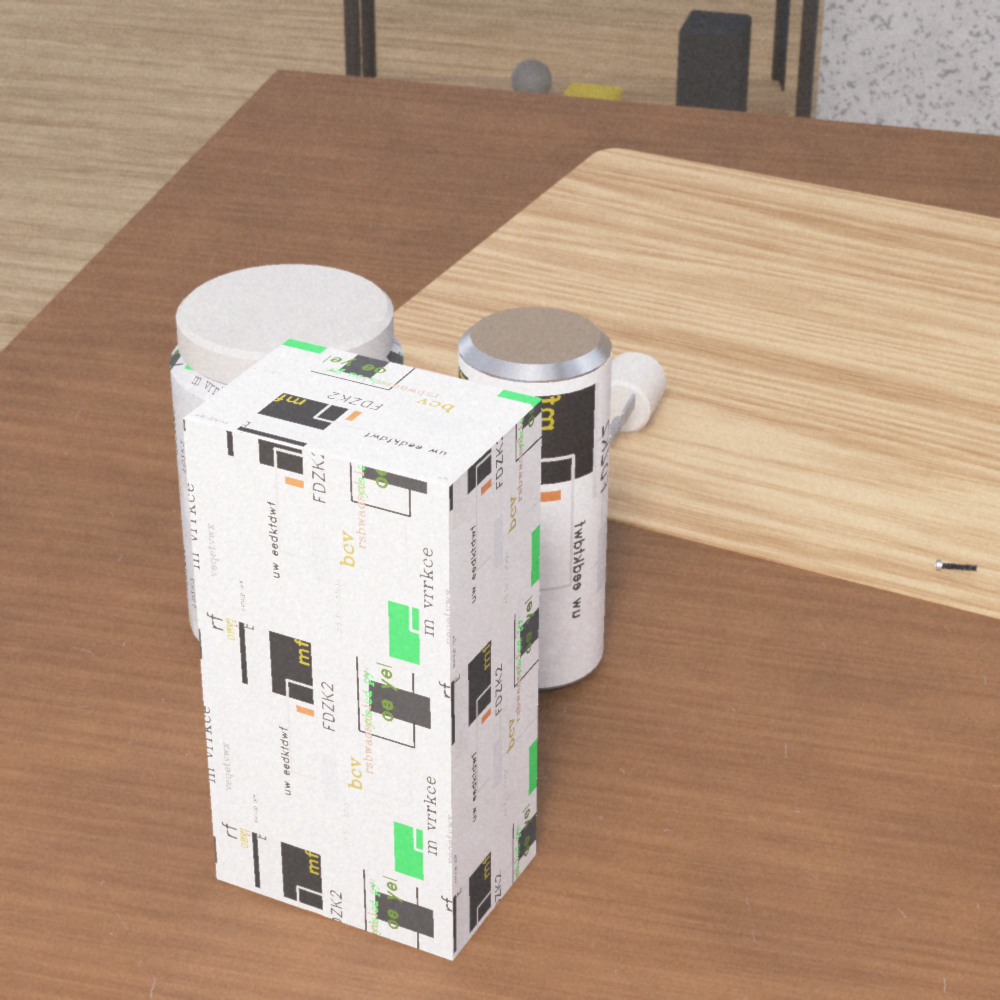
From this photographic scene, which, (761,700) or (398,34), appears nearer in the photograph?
(761,700)

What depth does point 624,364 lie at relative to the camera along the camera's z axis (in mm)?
1025

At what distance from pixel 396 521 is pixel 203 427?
0.07 meters

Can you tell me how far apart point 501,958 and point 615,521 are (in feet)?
0.89

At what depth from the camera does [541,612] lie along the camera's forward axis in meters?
0.83

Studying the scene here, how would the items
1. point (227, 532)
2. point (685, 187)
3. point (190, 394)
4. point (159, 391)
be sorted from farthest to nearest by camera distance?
point (685, 187) → point (159, 391) → point (190, 394) → point (227, 532)

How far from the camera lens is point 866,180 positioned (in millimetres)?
1275

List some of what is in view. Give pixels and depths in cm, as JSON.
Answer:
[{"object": "plug", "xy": [634, 391], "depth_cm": 101.0}, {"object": "bolt", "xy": [954, 566], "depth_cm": 92.3}]

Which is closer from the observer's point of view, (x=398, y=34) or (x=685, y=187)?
(x=685, y=187)

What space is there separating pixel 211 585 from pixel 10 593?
23.4 centimetres

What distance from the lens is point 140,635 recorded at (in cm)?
88.6

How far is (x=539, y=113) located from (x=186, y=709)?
0.61 meters

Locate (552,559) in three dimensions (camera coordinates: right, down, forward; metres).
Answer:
(0.018, 0.021, 0.821)

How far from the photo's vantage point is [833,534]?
0.95m

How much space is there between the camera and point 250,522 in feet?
2.24

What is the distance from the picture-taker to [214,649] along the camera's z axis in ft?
2.34

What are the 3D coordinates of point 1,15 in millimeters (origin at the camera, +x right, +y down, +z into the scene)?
(-767, -746, 3606)

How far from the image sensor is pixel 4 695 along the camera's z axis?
851 millimetres
